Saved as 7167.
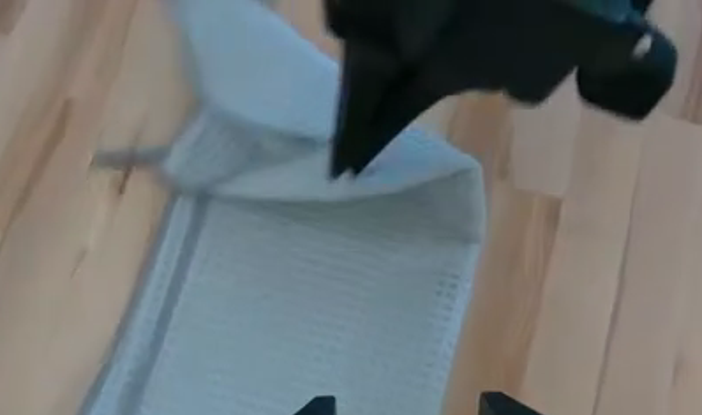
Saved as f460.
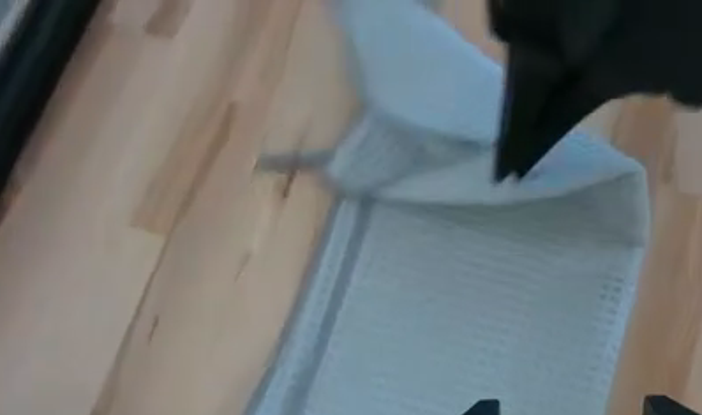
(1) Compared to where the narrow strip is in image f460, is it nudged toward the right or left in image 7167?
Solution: left
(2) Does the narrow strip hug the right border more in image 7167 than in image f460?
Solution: no
